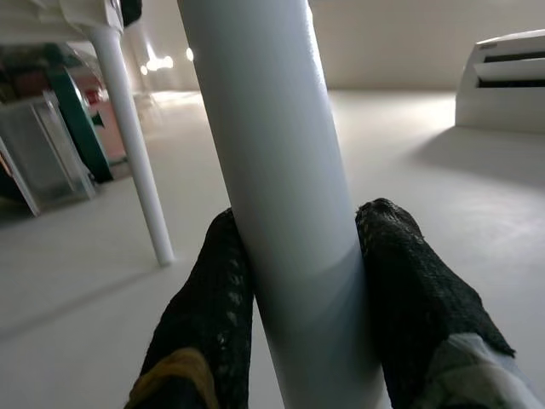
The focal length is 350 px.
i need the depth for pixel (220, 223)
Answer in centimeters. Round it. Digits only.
8
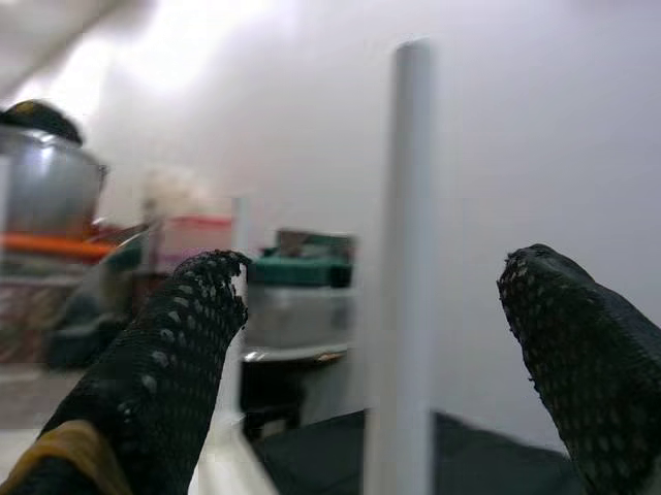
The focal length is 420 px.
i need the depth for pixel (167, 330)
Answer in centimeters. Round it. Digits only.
7
